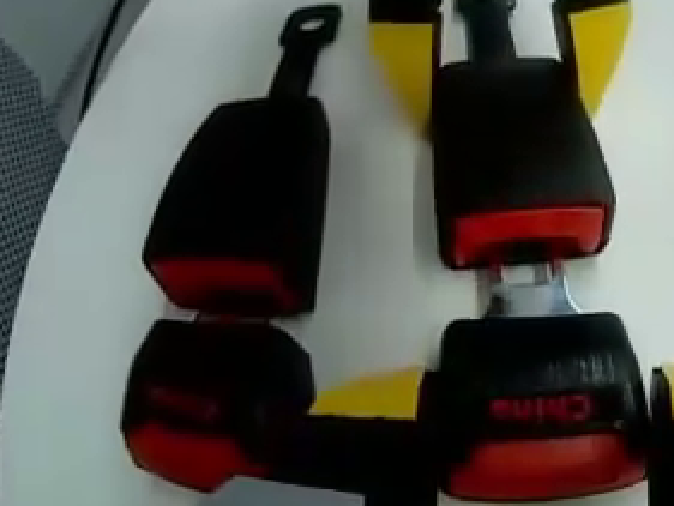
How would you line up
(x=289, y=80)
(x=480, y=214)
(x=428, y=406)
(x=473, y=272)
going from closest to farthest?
1. (x=428, y=406)
2. (x=480, y=214)
3. (x=473, y=272)
4. (x=289, y=80)

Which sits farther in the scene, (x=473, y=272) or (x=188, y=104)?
(x=188, y=104)

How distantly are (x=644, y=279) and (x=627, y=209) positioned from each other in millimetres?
27

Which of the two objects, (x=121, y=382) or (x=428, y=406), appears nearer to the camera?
(x=428, y=406)

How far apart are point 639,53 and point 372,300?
15.3cm

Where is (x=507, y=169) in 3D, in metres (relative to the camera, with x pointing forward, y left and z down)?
(0.133, -0.047, -0.023)

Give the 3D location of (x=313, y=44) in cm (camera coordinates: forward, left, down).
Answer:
(21.9, 1.5, -9.2)

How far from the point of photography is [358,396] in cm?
10.3

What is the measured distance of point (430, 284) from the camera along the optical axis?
6.15 inches

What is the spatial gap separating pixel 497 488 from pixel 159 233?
0.114 m

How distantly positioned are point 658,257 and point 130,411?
0.539 feet

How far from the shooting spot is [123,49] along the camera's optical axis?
0.269 m

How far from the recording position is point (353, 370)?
0.489 ft

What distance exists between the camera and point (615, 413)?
0.099m

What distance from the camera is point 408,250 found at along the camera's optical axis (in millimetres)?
164

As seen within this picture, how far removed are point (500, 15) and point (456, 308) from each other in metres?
0.126

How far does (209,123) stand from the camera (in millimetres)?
177

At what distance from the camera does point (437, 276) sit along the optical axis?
0.157 meters

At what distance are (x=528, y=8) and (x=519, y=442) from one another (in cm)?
19.3

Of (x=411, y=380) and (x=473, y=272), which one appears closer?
(x=411, y=380)

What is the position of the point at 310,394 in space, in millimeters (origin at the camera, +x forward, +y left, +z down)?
(140, 9, 39)

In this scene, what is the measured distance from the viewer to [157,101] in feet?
0.767

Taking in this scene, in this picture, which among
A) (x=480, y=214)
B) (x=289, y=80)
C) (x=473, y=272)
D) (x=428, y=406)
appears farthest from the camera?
(x=289, y=80)
